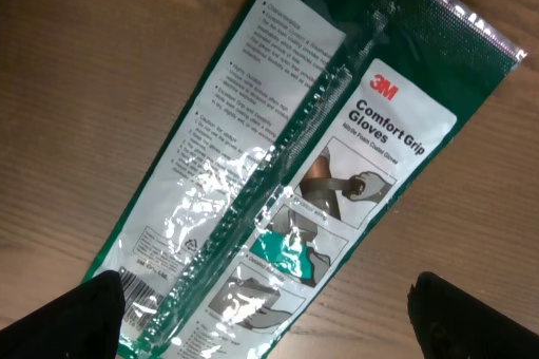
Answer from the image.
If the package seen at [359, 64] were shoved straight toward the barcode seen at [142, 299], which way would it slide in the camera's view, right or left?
left
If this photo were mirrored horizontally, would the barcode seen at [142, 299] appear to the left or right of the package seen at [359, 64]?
right
